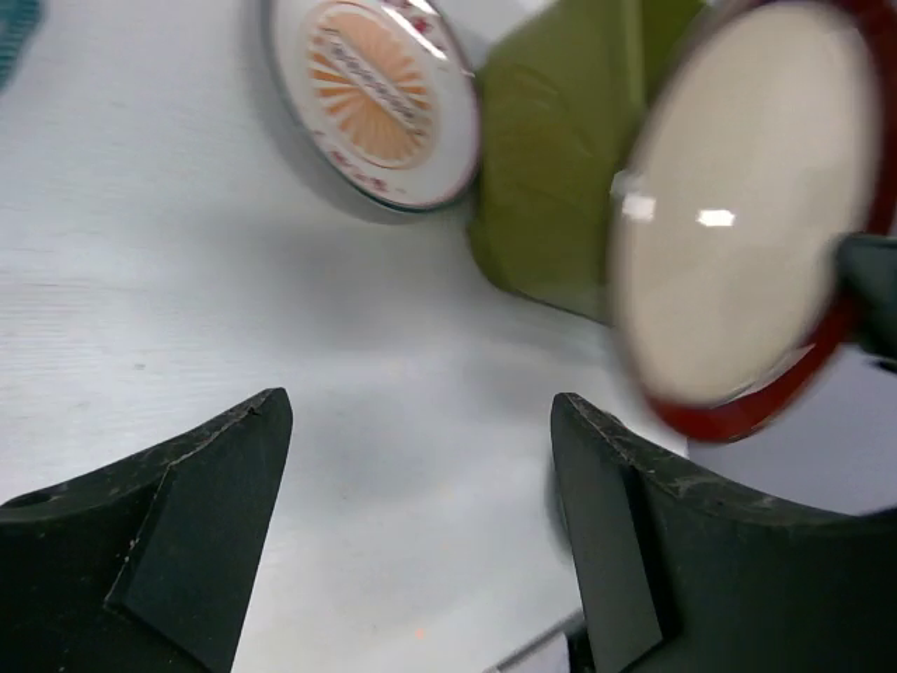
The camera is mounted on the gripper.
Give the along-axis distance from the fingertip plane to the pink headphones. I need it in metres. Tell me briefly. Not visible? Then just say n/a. n/a
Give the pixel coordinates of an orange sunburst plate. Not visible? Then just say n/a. (374, 100)
